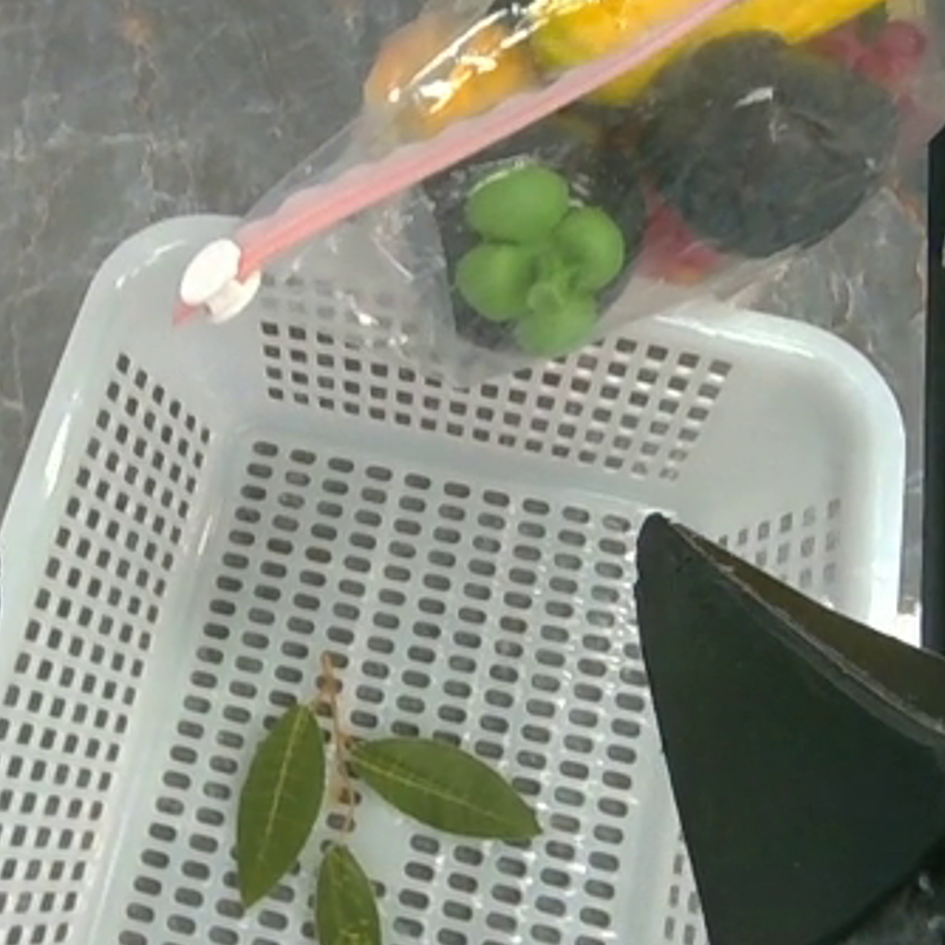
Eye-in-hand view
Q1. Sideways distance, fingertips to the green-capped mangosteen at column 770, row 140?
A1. For the green-capped mangosteen at column 770, row 140: 4.5 inches to the right.

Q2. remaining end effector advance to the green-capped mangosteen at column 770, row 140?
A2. Something like 5.9 inches.

